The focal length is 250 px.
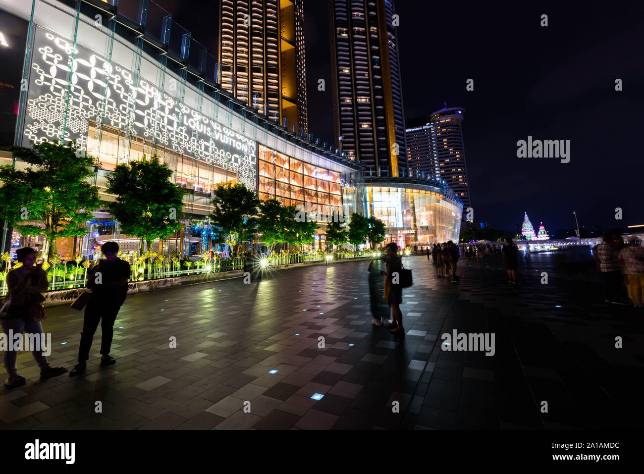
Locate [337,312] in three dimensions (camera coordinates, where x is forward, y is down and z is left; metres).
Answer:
(7.04, 2.13, -0.44)

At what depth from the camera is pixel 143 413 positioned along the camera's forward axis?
267cm

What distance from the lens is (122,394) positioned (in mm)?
3084

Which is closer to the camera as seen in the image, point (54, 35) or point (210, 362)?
point (210, 362)

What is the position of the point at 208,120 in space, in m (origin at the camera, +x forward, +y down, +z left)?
(27.86, -13.02, 12.66)

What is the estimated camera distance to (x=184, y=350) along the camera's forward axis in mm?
4543

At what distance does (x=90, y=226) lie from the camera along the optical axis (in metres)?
19.8

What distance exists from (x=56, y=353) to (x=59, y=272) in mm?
6739

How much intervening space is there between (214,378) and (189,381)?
1.05 ft

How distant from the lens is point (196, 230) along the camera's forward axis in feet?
88.3

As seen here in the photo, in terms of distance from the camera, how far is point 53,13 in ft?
55.9

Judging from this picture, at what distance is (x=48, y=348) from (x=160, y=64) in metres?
27.2

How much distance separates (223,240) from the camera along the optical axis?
749 inches

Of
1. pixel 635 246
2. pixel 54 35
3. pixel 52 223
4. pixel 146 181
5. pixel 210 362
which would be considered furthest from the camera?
pixel 54 35

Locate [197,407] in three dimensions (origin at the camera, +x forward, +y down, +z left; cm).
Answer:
(276, 189, 138)

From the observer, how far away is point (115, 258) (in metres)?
4.22

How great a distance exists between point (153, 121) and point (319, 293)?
23.3m

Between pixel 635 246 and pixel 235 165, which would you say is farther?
pixel 235 165

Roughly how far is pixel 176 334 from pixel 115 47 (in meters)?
26.4

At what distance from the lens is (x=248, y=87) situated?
73938 millimetres

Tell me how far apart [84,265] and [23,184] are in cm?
353
